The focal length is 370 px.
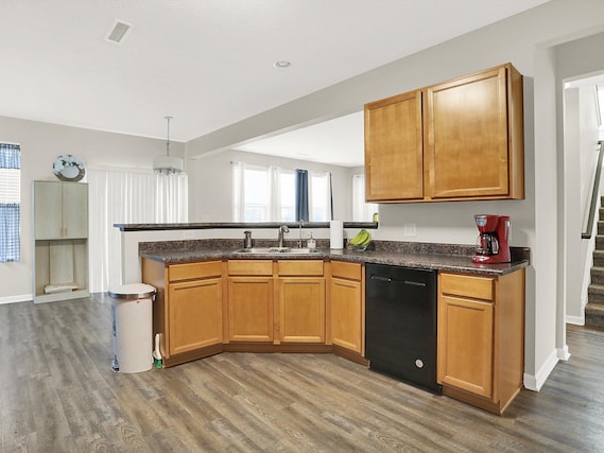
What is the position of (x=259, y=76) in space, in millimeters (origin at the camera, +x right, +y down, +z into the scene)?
(-423, -1492, 3659)

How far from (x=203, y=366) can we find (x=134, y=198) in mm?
4268

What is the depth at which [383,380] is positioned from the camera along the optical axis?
2.70 meters

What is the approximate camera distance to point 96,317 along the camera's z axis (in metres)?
4.43

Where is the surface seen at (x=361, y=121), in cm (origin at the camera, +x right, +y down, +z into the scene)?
(92, -162, 569)

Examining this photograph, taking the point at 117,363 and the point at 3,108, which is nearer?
the point at 117,363

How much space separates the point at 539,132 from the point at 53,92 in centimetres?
483

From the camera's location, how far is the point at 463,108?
8.31ft

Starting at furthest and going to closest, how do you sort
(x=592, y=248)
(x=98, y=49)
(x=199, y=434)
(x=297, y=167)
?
(x=297, y=167), (x=592, y=248), (x=98, y=49), (x=199, y=434)

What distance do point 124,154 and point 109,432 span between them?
5201 mm

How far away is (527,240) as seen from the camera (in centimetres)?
254

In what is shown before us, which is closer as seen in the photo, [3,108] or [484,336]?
[484,336]

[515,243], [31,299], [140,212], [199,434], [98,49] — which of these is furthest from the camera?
[140,212]

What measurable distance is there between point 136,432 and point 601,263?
5.20 meters

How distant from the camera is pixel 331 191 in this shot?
10.0m

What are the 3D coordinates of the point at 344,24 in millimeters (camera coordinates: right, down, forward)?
(309, -1467, 2676)

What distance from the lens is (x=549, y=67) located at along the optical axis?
2.76 m

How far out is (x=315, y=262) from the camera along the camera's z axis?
3187 mm

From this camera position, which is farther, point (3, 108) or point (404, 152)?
point (3, 108)

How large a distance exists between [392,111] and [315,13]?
928 mm

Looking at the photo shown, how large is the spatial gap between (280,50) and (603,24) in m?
2.18

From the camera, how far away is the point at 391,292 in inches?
105

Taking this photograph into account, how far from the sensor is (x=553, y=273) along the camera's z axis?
2.90 metres
